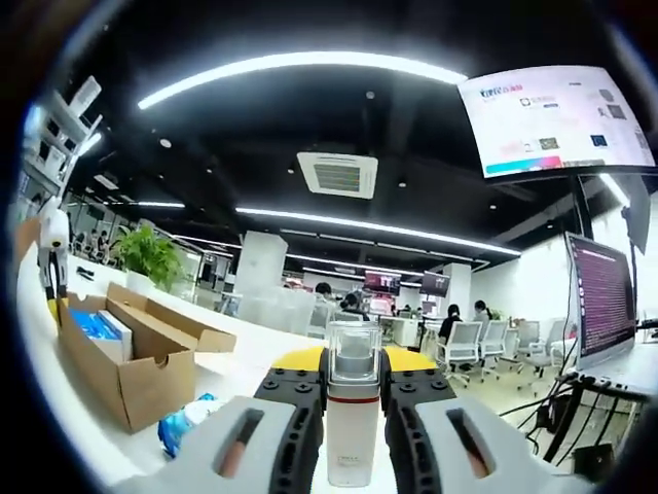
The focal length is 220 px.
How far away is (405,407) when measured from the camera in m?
0.057

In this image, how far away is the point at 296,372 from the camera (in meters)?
0.077

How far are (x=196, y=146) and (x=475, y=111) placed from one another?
3.450 m

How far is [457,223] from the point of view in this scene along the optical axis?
364.1cm

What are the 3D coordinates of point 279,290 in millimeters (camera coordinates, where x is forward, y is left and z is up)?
(1282, 417, -245)

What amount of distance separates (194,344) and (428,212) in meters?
3.660

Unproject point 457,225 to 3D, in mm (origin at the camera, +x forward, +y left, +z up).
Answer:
(3696, -2072, 472)

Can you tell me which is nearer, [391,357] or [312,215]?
[391,357]

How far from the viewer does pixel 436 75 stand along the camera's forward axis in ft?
3.768

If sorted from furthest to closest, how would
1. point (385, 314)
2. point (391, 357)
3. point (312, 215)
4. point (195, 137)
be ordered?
point (312, 215), point (385, 314), point (195, 137), point (391, 357)

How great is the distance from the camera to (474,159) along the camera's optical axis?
2133 mm

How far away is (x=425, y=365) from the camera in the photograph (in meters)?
0.080

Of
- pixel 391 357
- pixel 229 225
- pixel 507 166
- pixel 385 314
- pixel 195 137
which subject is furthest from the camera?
pixel 229 225

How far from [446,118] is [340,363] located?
7.809 feet

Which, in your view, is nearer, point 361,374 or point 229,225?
point 361,374

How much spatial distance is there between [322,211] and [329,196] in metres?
0.536

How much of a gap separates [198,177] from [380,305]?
13.190 feet

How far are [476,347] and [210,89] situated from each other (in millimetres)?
4565

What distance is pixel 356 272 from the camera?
5.046 meters

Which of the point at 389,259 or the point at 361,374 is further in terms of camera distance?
the point at 389,259

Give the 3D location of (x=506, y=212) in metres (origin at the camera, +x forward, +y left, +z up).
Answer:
(2.924, -2.713, 0.655)

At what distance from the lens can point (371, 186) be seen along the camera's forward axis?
2848mm

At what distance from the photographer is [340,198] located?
344.9cm
